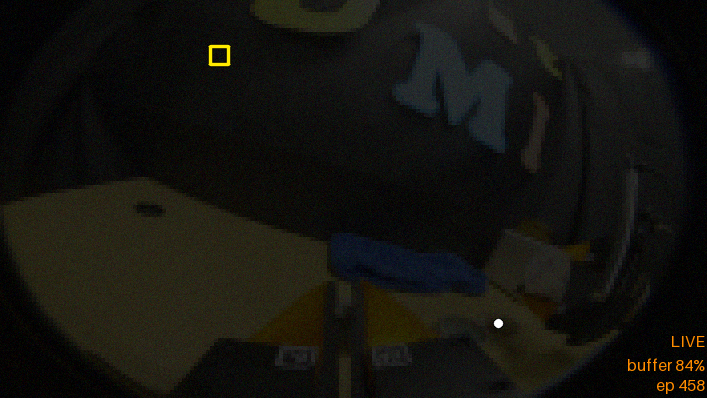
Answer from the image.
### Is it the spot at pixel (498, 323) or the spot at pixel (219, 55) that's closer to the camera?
the spot at pixel (498, 323)

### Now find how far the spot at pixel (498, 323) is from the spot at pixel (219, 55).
83.9 cm

